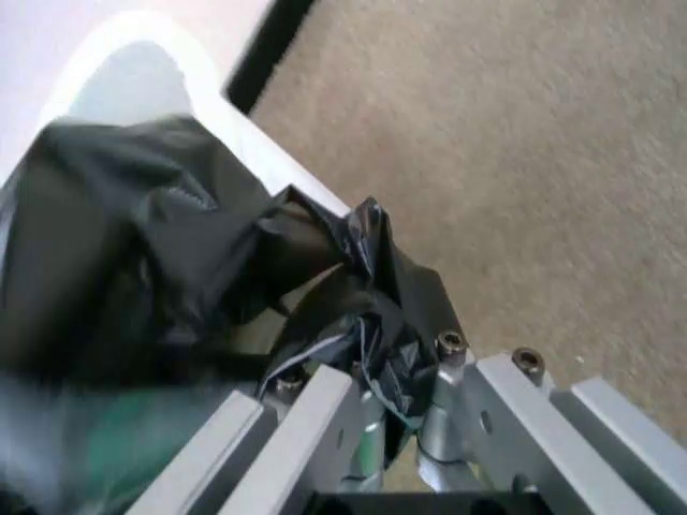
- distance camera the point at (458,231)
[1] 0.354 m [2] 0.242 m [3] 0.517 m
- 1
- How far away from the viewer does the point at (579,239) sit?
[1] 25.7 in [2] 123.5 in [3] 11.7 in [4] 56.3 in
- 3
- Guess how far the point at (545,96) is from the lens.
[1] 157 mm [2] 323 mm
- 2
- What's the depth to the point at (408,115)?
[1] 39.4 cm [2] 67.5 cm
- 1
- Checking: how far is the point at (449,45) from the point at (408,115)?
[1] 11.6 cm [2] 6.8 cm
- 2
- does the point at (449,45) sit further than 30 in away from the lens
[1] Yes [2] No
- 2
